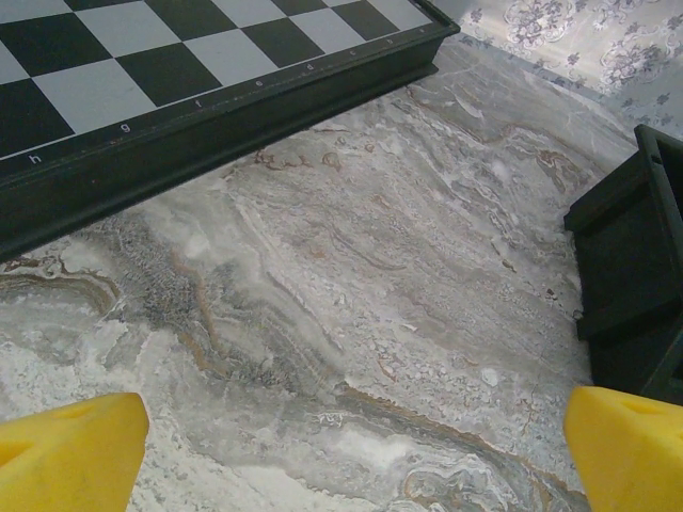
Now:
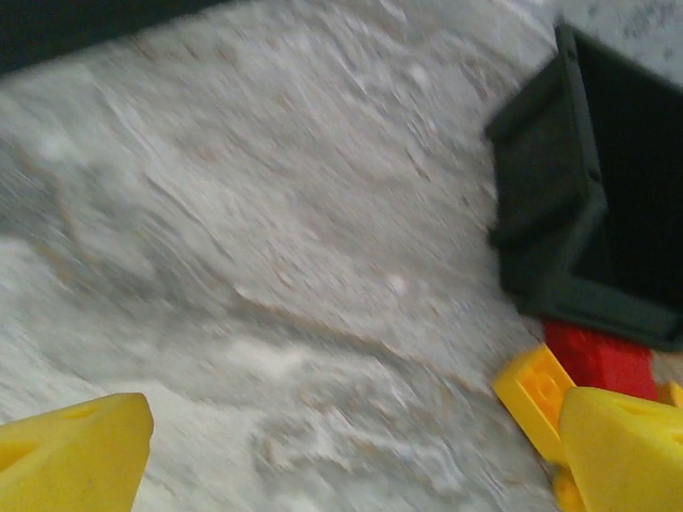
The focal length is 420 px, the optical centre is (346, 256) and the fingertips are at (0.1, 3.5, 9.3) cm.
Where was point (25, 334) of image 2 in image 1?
[172, 417]
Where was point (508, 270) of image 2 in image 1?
[599, 363]
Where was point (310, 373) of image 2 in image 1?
[413, 466]
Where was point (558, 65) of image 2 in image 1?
[640, 162]
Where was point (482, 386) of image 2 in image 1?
[580, 487]
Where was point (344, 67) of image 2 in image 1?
[431, 167]
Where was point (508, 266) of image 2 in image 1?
[598, 358]
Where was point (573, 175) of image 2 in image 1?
[669, 274]
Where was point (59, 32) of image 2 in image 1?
[204, 151]
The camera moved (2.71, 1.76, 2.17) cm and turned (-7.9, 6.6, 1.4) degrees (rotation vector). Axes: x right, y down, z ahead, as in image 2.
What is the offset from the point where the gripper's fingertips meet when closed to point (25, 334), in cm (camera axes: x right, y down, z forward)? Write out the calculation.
In image 1: (172, 417)
Lens distortion: small
With the camera's turn undone = (172, 417) rotated by (7.9, -6.6, -1.4) degrees = (125, 365)
Parallax in x = 125 - 25 = 100 px
Pixels from centre = 125 - 346 = -221 px
Depth = (focal length · move right - pixels from centre · move ahead) / parallax = (420 · 2.71 - (-221) · 2.17) / 100 = (1138.2 - (-479.57)) / 100 = 1617.77 / 100 = 16.2 cm
Right of the camera ≈ -12.6 cm
Down from the camera ≈ 3.0 cm
Offset = (right, down, depth) - fingertips = (-12.6, 3.0, 16.2) - (0.1, 3.5, 9.3) = (-12.7, -0.5, 6.9) cm
Between the fingers? no
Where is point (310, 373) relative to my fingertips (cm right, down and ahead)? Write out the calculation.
In image 1: (413, 466)
Lens distortion: small
With the camera's turn undone = (413, 466) rotated by (7.9, -6.6, -1.4) degrees = (366, 395)
Parallax in x = 366 - 310 = 56 px
Pixels from centre = 366 - 346 = 20 px
Depth = (focal length · move right - pixels from centre · move ahead) / parallax = (420 · 2.71 - 20 · 2.17) / 56 = (1138.2 - 43.4) / 56 = 1094.8 / 56 = 19.6 cm
Right of the camera = (x - centre x) · depth / focal length = (310 - 346) · 19.6 / 420 = -1.7 cm
Down from the camera = (y - centre y) · depth / focal length = (373 - 256) · 19.6 / 420 = 5.5 cm
Offset = (right, down, depth) - fingertips = (-1.7, 5.5, 19.6) - (0.1, 3.5, 9.3) = (-1.8, 2.0, 10.3) cm
Between the fingers? no
